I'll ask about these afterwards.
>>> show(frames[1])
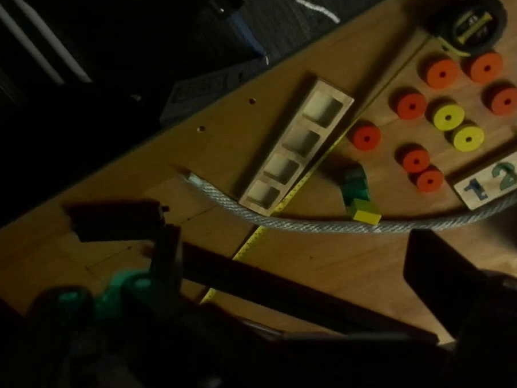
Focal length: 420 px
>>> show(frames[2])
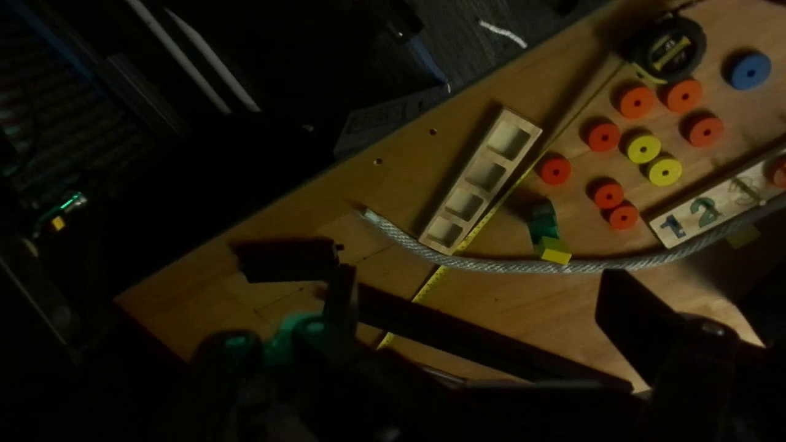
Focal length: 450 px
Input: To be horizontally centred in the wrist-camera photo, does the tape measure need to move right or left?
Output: left
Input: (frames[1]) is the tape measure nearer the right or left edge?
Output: right
